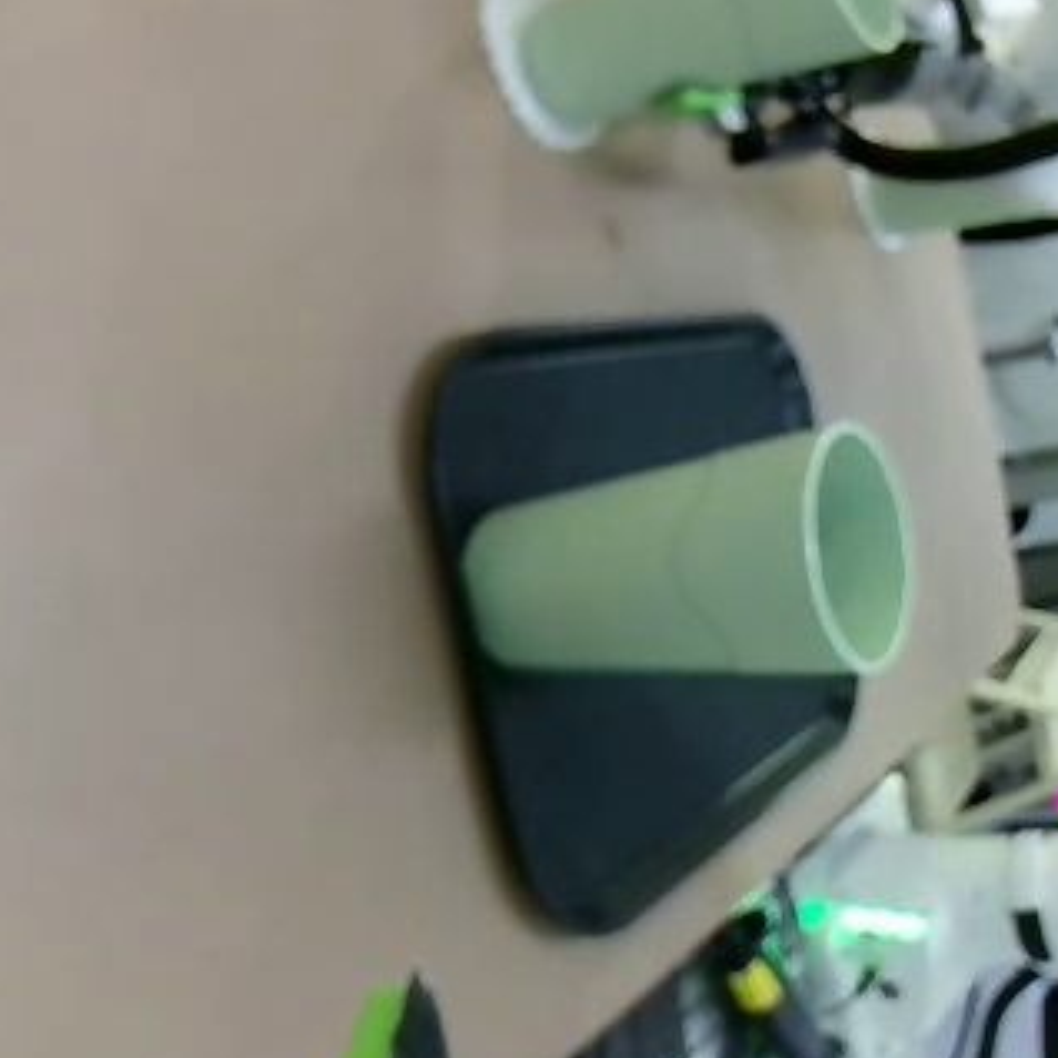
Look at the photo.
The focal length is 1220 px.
From the image, the width of the mint-green cup located at [743, 560] is estimated at 2.9 inches.
From the lens, the mint-green cup located at [743, 560] is about 15.5 inches away.
At its longest, the mint-green cup located at [743, 560] measures roughly 6.7 inches.
